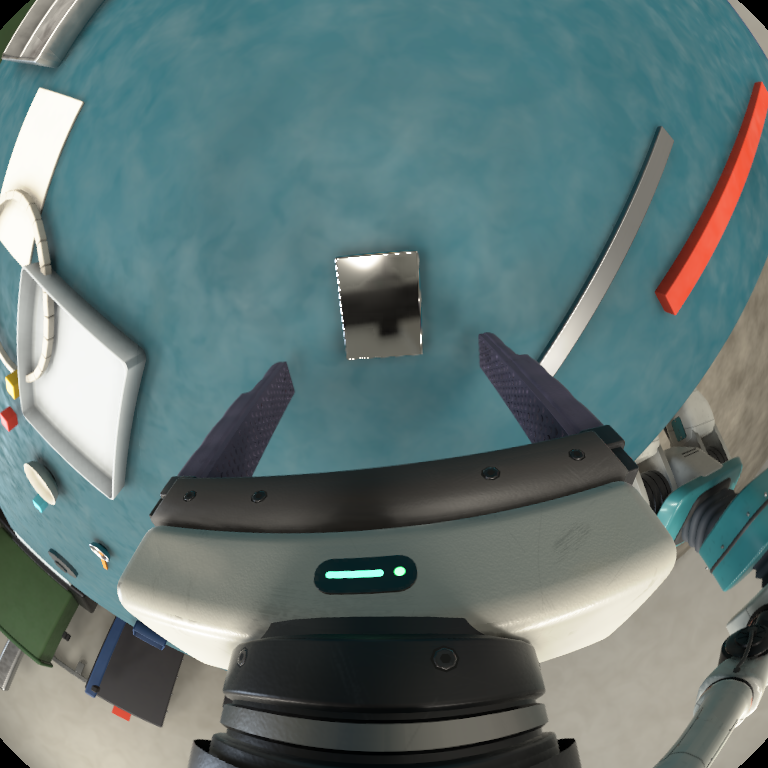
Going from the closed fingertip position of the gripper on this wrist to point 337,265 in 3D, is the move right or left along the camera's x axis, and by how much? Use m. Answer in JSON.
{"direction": "left", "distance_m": 0.033}

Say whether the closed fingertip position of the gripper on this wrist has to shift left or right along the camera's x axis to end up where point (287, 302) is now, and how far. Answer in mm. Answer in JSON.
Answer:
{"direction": "left", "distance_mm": 75}

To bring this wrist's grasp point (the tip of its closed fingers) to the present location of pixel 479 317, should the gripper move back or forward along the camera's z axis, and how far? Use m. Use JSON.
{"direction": "forward", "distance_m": 0.029}

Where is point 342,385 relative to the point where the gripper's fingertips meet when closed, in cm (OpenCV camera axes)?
(-3.4, 1.5, 5.5)

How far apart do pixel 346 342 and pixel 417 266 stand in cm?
7.7

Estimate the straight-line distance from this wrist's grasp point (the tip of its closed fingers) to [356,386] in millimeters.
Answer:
62

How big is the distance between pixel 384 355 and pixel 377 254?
7.6 centimetres

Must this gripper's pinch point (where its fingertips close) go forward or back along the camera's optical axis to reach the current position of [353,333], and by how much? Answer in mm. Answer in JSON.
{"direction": "forward", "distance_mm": 25}

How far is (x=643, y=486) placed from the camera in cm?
48.2

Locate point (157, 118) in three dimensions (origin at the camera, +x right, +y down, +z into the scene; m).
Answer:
(-0.198, -0.232, 0.152)

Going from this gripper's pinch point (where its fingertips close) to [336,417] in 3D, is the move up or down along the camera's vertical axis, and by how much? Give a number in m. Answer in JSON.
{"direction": "down", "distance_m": 0.043}

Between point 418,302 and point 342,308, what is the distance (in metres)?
0.056

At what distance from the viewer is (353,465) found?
0.983 feet

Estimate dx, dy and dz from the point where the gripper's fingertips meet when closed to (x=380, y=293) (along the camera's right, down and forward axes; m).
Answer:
(-0.002, -0.051, 0.012)

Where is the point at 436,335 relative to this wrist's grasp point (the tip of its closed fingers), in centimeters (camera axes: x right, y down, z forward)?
(4.2, -2.4, 3.6)

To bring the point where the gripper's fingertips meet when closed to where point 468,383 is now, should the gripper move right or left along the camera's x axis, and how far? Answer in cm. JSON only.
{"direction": "right", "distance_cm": 7.2}

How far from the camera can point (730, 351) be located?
105.3 centimetres

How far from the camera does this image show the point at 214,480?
81mm

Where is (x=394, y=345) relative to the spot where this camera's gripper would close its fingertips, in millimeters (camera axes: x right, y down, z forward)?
(8, -15, 29)

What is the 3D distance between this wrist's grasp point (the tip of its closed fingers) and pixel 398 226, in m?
0.101
